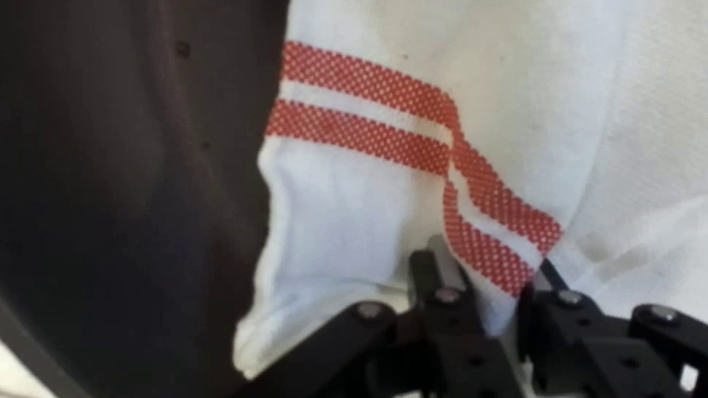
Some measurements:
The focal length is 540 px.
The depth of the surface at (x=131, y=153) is 15 centimetres.
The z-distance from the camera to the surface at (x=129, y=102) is 15 centimetres.
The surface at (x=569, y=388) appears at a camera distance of 11 centimetres.
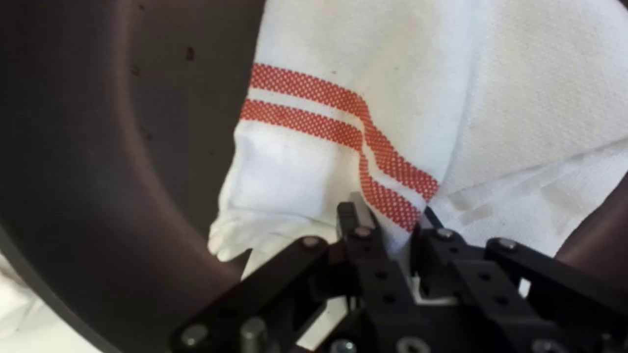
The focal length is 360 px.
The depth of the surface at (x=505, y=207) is 16 centimetres.
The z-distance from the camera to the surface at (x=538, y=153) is 15 centimetres.
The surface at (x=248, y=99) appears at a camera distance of 16 centimetres.
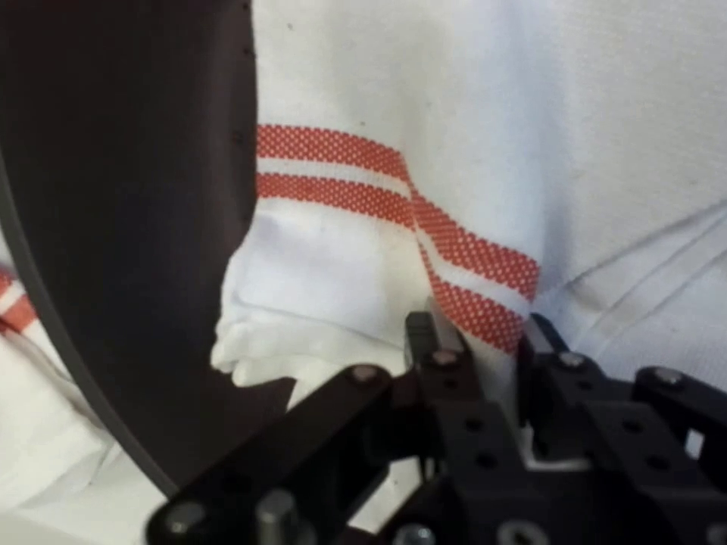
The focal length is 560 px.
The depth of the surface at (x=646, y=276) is 15 centimetres.
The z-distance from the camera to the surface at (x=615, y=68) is 14 centimetres.
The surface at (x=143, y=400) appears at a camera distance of 18 centimetres.
